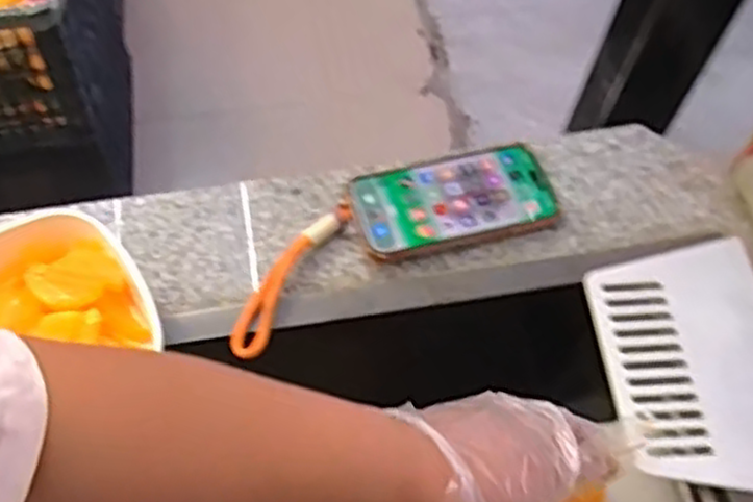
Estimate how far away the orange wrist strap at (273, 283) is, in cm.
56.2
